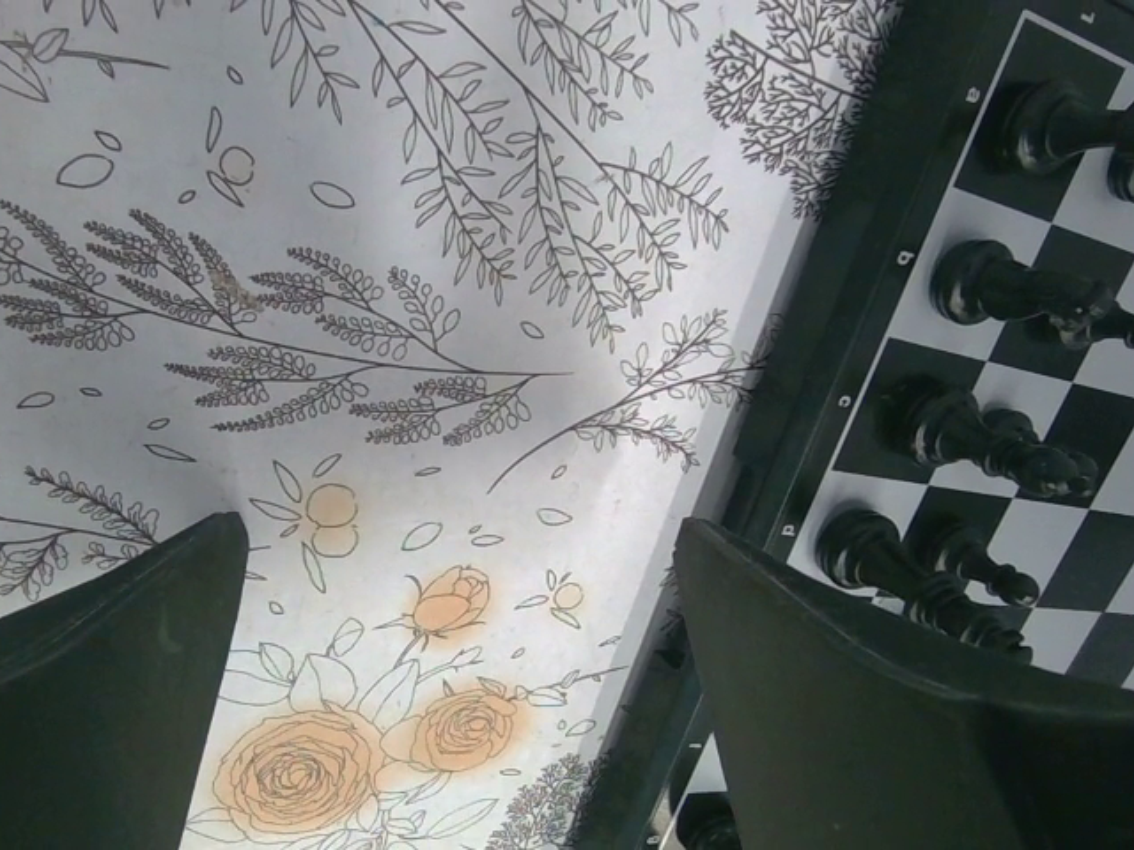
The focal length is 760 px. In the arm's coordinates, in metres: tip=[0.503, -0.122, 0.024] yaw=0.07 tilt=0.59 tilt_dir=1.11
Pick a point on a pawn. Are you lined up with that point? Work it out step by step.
Pawn: pixel (978, 571)
Where the gripper would land: (439, 494)
Error right in the image: about 0.124 m
Error up in the image: about -0.026 m
Image right, in the arm's axes = (cos(yaw), sin(yaw)) = (cos(0.07), sin(0.07)) = (0.998, 0.070)
Image up, in the arm's axes = (-sin(yaw), cos(yaw)) = (-0.070, 0.998)
Move = error right * image right + error up * image up = 0.124 * (0.998, 0.070) + (-0.026) * (-0.070, 0.998) = (0.126, -0.017) m
New position = tip + move = (0.503, -0.122) + (0.126, -0.017) = (0.629, -0.139) m
Distance to move = sqrt(0.126^2 + (-0.017)^2) = 0.127 m
Lined up (within 0.02 m)? 0.127 >= 0.02, so no
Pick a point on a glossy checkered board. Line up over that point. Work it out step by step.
Glossy checkered board: pixel (1118, 549)
Where the gripper would land: (439, 494)
Error right in the image: about 0.198 m
Error up in the image: about -0.040 m
Image right, in the arm's axes = (cos(yaw), sin(yaw)) = (cos(0.07), sin(0.07)) = (0.998, 0.070)
Image up, in the arm's axes = (-sin(yaw), cos(yaw)) = (-0.070, 0.998)
Move = error right * image right + error up * image up = 0.198 * (0.998, 0.070) + (-0.040) * (-0.070, 0.998) = (0.200, -0.026) m
New position = tip + move = (0.503, -0.122) + (0.200, -0.026) = (0.703, -0.148) m
Distance to move = sqrt(0.200^2 + (-0.026)^2) = 0.202 m
Lined up before the move (within 0.02 m)? 0.202 >= 0.02, so no
